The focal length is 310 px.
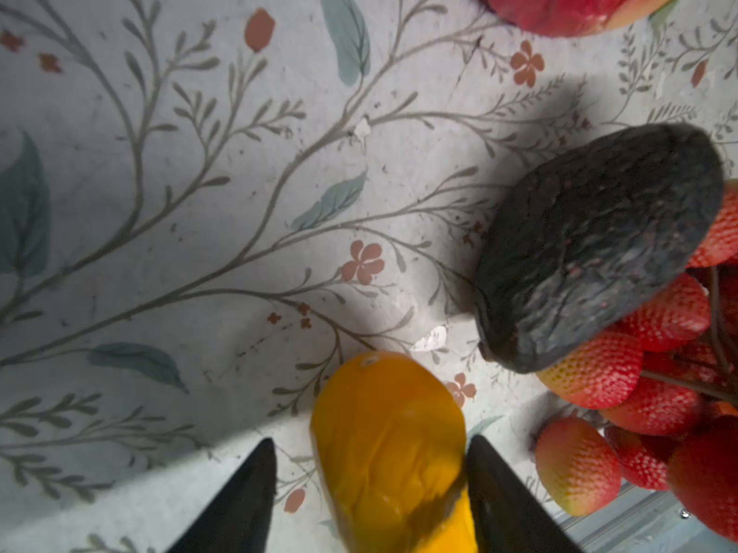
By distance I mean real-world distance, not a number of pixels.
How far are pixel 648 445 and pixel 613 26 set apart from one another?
0.549 feet

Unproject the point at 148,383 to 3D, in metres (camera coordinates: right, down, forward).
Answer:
(-0.065, 0.030, 0.092)

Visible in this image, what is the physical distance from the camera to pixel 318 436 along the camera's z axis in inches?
3.48

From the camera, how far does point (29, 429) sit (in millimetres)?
85

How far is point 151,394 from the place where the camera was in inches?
3.67

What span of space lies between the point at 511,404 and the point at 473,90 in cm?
13.3

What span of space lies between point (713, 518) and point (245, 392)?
0.178 metres

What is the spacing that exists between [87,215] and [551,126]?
15.2cm

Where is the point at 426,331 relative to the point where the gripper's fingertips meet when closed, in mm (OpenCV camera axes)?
(23, -30, 28)

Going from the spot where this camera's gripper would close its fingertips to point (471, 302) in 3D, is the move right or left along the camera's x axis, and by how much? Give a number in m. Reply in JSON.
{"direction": "right", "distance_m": 0.042}

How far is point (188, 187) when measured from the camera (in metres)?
0.083

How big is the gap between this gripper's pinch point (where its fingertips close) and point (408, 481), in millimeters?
23

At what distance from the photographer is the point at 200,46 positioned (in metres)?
0.077

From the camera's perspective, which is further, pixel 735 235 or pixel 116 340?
pixel 735 235

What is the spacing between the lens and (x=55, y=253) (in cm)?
7.7

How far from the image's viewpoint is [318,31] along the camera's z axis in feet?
0.277

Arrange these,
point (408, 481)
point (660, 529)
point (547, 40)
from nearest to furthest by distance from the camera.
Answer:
point (408, 481)
point (547, 40)
point (660, 529)

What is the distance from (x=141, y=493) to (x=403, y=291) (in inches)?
4.18

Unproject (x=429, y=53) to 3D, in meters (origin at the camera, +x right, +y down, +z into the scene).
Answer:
(0.019, -0.065, 0.097)

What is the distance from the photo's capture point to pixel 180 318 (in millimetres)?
91

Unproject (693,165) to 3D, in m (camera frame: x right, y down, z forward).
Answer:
(0.091, -0.029, 0.086)

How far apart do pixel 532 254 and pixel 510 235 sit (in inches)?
0.42

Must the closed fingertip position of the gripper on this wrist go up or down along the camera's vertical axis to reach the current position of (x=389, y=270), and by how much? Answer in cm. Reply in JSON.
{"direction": "up", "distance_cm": 5.2}

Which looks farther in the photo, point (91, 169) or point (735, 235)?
point (735, 235)

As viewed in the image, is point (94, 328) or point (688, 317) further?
point (688, 317)

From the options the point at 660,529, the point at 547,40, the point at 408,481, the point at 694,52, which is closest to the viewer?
the point at 408,481

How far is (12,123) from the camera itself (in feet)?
0.225
